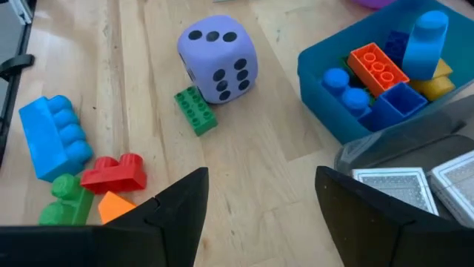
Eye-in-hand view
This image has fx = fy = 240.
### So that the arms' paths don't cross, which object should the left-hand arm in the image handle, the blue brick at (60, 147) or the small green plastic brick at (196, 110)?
the blue brick

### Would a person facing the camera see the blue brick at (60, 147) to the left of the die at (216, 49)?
no

